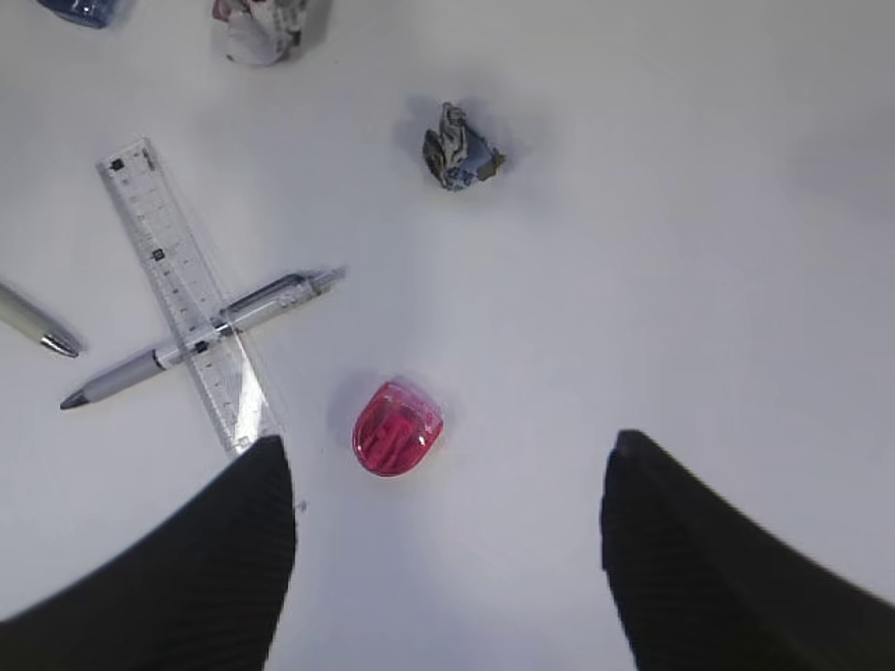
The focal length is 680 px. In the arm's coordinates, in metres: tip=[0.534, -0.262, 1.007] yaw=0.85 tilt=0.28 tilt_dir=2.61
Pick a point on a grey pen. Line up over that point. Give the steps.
Grey pen: pixel (290, 292)
Where the gripper would land: (459, 293)
Error right in the picture ≈ -0.081 m
Error up in the picture ≈ 0.001 m
Picture right, in the arm's axes = (cos(yaw), sin(yaw)) = (cos(0.85), sin(0.85)) = (0.660, 0.751)
Picture up, in the arm's axes = (-sin(yaw), cos(yaw)) = (-0.751, 0.660)
Move = error right × picture right + error up × picture up = -0.081 × (0.660, 0.751) + 0.001 × (-0.751, 0.660) = (-0.054, -0.060) m
New position = tip + move = (0.534, -0.262) + (-0.054, -0.060) = (0.480, -0.322) m
Distance to move = √((-0.054)² + (-0.060)²) = 0.081 m
Lined up before moving (within 0.02 m)? 0.081 ≥ 0.02, so no
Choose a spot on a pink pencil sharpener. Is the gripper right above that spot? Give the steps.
Pink pencil sharpener: pixel (399, 425)
Where the gripper would land: (459, 293)
Error right in the picture ≈ -0.027 m
Error up in the picture ≈ -0.061 m
Picture right, in the arm's axes = (cos(yaw), sin(yaw)) = (cos(0.85), sin(0.85)) = (0.660, 0.751)
Picture up, in the arm's axes = (-sin(yaw), cos(yaw)) = (-0.751, 0.660)
Move = error right × picture right + error up × picture up = -0.027 × (0.660, 0.751) + (-0.061) × (-0.751, 0.660) = (0.028, -0.061) m
New position = tip + move = (0.534, -0.262) + (0.028, -0.061) = (0.562, -0.323) m
Distance to move = √(0.028² + (-0.061)²) = 0.067 m
Lined up (within 0.02 m)? 0.067 ≥ 0.02, so no
